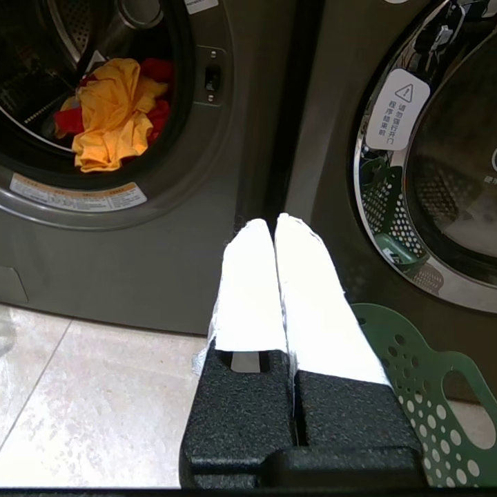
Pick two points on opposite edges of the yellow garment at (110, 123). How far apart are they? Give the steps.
True size ≈ 20.2 cm
Edges: (95, 171), (132, 59)
Size in pixels = √((132 − 95)² + (171 − 59)²) = 118 px
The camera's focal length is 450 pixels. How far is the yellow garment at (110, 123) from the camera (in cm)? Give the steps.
Depth = focal length × true size ÷ size in pixels = 450 × 20.2 ÷ 118 = 77.0 cm
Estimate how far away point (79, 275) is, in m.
0.873
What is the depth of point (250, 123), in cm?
62.0
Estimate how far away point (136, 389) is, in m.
0.884
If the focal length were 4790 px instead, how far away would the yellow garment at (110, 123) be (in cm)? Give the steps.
Depth = focal length × true size ÷ size in pixels = 4790 × 20.2 ÷ 118 = 820.0 cm
